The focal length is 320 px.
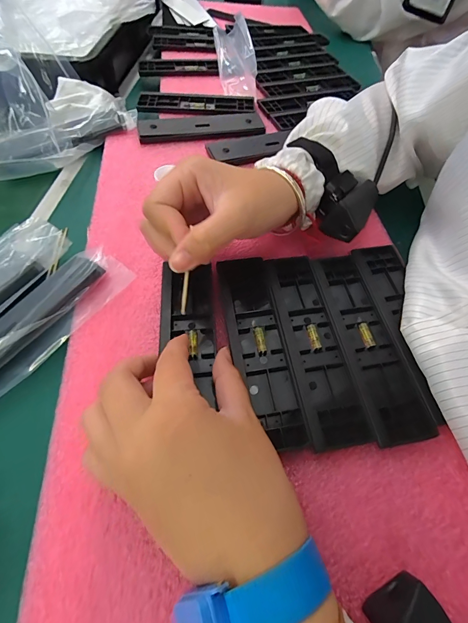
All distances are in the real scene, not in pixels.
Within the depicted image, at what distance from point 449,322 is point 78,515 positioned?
0.263 meters

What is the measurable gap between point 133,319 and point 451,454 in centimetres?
24.9

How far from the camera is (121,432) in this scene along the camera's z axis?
6.59 inches

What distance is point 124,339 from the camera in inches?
9.99

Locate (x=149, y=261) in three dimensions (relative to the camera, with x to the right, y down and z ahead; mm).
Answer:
(-77, -47, 295)

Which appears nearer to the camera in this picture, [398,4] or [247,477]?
[247,477]

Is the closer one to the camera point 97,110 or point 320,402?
point 320,402

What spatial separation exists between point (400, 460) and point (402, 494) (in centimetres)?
1.9

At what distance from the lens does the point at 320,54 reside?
535 mm

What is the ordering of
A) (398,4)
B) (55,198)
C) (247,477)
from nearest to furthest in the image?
1. (247,477)
2. (55,198)
3. (398,4)

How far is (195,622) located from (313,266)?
243 millimetres

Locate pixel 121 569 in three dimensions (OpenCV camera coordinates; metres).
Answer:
(-0.060, 0.138, 0.182)

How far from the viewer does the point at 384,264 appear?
29.2 centimetres

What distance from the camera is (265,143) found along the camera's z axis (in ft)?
1.262

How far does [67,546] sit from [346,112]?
381 mm

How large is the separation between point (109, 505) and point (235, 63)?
603 millimetres

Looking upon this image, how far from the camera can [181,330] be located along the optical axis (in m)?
0.250

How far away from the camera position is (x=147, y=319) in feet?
0.865

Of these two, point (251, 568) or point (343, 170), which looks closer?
point (251, 568)

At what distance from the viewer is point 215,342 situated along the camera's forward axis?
251 millimetres

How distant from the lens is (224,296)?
0.891ft

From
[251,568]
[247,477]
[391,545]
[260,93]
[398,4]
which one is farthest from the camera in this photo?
[398,4]

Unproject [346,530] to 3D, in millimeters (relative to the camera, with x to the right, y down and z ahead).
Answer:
(67, 128, 193)
